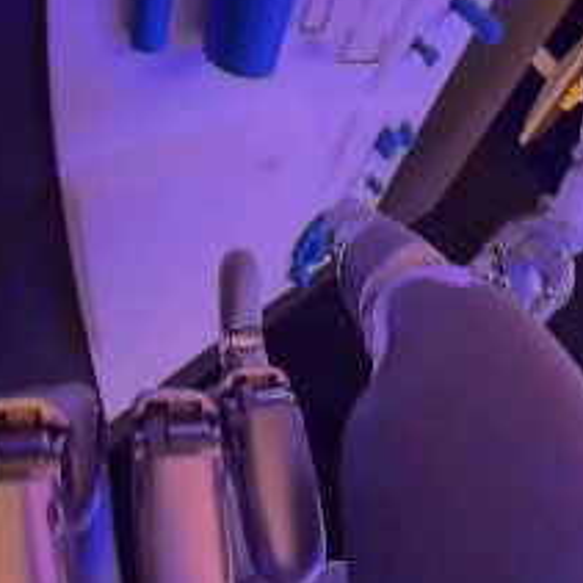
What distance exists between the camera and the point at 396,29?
0.780 feet

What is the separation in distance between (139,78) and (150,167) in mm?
42

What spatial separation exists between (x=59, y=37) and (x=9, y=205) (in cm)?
5.8

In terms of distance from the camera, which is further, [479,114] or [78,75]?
[479,114]

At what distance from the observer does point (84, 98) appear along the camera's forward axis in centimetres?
12.6

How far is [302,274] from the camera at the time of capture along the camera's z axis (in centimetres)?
40.4

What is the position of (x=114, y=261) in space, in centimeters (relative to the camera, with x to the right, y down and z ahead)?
(-9.9, -1.5, 19.7)

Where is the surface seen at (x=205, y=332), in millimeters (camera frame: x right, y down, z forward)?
(-82, 31, 351)

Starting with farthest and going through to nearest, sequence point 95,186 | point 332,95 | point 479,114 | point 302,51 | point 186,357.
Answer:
1. point 479,114
2. point 186,357
3. point 332,95
4. point 302,51
5. point 95,186

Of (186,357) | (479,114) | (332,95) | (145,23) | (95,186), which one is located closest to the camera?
(145,23)

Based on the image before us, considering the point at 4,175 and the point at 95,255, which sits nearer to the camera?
the point at 4,175

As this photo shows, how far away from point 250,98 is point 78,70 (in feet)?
0.319

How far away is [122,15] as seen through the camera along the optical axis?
0.117m

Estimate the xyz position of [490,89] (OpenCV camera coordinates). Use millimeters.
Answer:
(317, -275, 530)

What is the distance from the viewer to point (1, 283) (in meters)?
0.143

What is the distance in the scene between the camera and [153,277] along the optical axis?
0.771 feet

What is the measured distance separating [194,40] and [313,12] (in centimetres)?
6.0

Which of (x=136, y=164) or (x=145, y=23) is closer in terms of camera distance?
(x=145, y=23)

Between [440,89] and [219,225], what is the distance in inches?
11.18

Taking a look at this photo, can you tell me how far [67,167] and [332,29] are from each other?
0.139 m

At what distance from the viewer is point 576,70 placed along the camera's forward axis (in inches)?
50.06

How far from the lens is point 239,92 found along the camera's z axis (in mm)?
188

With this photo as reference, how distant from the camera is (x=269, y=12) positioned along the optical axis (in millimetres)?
125
